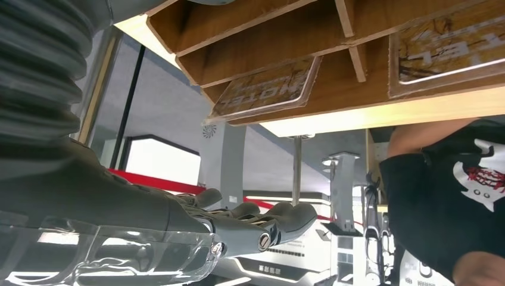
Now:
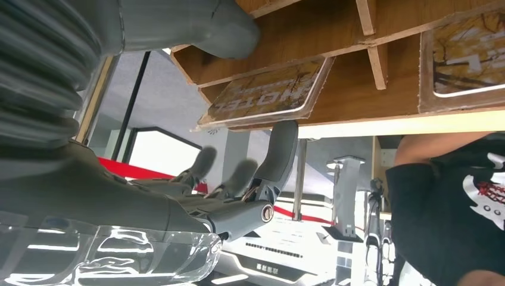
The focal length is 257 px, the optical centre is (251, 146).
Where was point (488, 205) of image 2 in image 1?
[478, 189]
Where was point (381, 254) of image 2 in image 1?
[381, 246]
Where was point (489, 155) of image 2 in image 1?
[476, 141]
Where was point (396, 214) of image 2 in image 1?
[392, 204]
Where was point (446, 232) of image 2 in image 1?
[441, 217]
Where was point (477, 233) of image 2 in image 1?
[469, 217]
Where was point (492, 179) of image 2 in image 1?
[480, 164]
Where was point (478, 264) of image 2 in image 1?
[472, 245]
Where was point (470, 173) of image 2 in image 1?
[459, 160]
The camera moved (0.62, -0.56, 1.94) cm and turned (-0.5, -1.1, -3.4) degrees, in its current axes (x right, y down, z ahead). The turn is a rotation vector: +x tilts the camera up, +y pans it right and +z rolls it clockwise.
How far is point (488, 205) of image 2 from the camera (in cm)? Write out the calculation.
Same point in image 1: (478, 189)
Lens distortion: small
Without the rotation = (478, 189) rotated by (0.5, 1.1, 3.4) degrees = (484, 201)
Disparity in x = 484 - 488 = -4 px, too small to triangulate
Depth by eye ≈ 62.5 cm
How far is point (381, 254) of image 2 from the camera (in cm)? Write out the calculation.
Same point in image 1: (381, 246)
Lens distortion: small
Without the rotation = (381, 246) rotated by (0.5, 1.1, 3.4) degrees = (381, 252)
Disparity in y = 252 - 254 = -2 px, too small to triangulate
Depth by eye ≈ 148.0 cm
